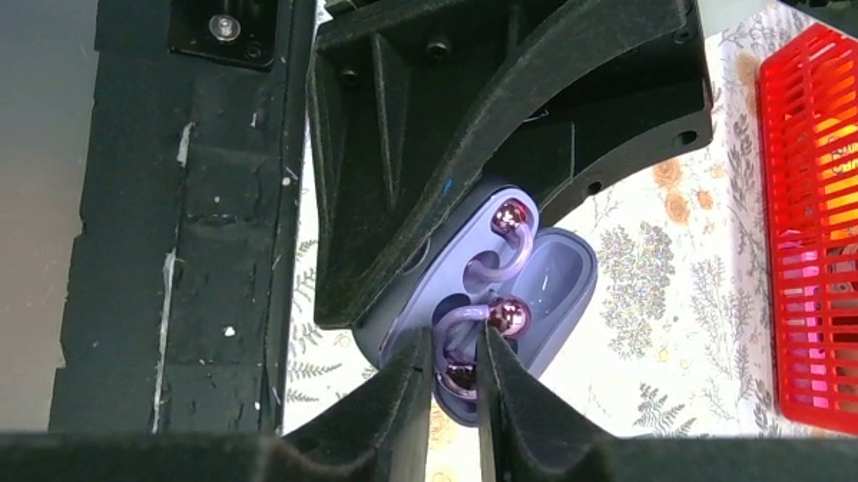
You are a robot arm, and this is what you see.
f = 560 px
In this picture, the lavender charging case at pixel (559, 276) is left of the gripper or right? Reply in plain English. The side of the gripper that the lavender charging case at pixel (559, 276) is on is the right.
how far forward must the claw go to be level with the lavender charging case at pixel (559, 276)
Round it. Reply in plain English. Looking down the gripper's axis, the fingertips are behind the lavender charging case at pixel (559, 276) by 2 centimeters.
